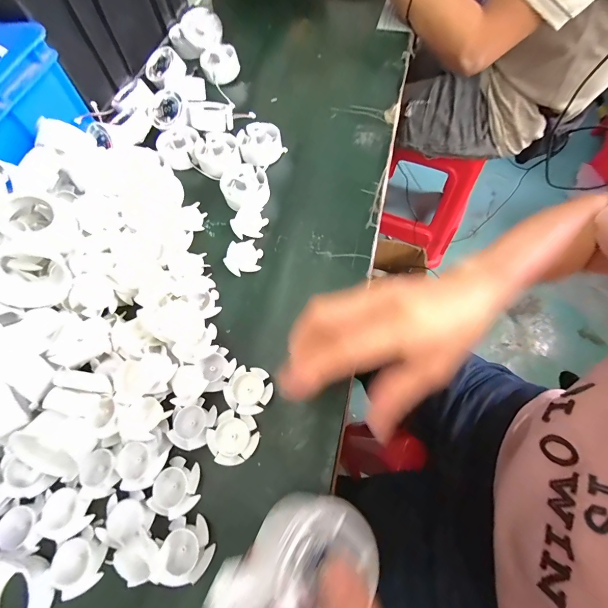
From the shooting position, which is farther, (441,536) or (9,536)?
(441,536)

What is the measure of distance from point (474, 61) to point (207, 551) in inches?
28.18

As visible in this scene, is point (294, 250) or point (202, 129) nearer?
point (294, 250)

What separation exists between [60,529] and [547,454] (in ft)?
1.24

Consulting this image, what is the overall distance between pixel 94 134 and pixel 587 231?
526 mm

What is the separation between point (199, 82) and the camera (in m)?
0.44

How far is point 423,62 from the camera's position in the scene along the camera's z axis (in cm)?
69.0

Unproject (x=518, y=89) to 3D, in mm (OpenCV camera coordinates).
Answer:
(444, -443, 625)

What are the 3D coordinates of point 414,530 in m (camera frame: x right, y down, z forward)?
(0.148, 0.303, 0.405)

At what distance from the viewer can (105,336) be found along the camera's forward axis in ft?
0.91

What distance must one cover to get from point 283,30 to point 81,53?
1.029 ft

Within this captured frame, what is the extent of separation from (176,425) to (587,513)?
30.2 cm

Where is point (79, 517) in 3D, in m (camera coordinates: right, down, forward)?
(-0.175, 0.166, 0.236)

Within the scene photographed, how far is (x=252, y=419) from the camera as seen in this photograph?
0.26 m

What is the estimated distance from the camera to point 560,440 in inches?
8.89

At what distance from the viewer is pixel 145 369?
0.26 metres

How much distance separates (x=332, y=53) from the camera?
0.50 m

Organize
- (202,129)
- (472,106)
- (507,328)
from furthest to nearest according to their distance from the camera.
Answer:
(507,328), (472,106), (202,129)

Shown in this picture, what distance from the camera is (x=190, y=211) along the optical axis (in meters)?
0.35

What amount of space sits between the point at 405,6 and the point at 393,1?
0.03m

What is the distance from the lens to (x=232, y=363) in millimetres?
284

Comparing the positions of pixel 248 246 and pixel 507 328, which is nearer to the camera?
pixel 248 246

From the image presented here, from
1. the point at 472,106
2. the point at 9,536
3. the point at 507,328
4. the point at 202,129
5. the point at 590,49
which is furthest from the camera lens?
the point at 507,328
